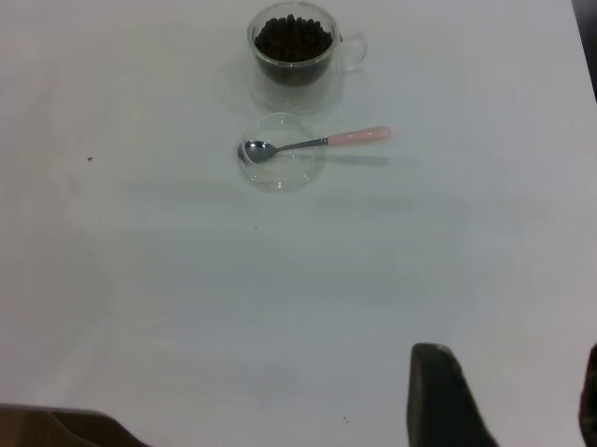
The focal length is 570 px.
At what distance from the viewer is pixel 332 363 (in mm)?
465

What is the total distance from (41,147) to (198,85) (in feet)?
0.562

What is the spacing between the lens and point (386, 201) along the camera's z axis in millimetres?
538

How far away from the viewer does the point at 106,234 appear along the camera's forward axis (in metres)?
0.526

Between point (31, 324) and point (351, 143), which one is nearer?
point (31, 324)

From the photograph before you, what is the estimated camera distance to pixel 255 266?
508 mm

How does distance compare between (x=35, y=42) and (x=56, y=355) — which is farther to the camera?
(x=35, y=42)

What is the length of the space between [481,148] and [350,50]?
183mm

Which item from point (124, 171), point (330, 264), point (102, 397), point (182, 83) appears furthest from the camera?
point (182, 83)

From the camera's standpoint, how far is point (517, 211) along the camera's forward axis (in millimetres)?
530

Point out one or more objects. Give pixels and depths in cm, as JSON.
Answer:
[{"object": "coffee cup", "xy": [294, 46], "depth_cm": 54.2}]

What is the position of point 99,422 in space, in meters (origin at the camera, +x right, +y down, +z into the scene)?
(-0.152, 0.152, 0.448)

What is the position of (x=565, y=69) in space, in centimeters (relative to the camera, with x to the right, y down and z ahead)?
(29.1, -17.0, 61.2)

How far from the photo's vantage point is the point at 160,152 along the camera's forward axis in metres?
0.570

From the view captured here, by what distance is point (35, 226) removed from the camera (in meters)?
0.532

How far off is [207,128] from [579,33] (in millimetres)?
426

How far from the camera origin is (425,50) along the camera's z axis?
2.063ft

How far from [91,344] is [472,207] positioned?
36.0 centimetres
